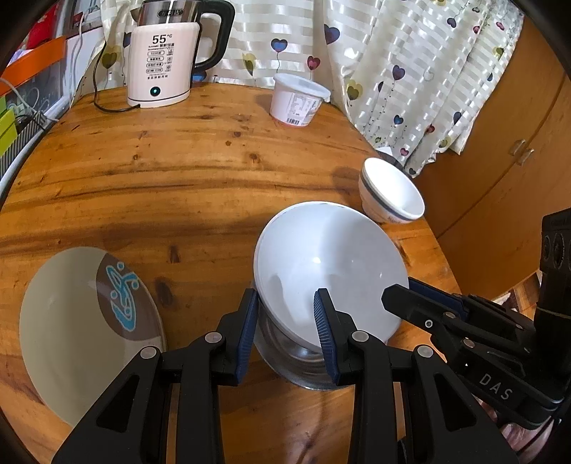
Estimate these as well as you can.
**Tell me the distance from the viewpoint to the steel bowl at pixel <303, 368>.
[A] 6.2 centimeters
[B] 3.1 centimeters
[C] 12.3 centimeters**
C

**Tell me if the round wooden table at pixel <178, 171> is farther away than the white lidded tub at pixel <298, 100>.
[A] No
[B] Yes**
A

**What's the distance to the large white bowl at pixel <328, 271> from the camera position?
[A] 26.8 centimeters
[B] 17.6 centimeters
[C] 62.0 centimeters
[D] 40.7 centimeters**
B

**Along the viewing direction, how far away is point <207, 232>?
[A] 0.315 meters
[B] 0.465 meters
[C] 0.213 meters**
C

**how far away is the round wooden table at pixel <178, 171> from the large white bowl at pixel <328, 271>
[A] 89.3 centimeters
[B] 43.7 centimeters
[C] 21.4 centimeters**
C

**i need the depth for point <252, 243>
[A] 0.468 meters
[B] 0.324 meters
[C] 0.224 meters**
C

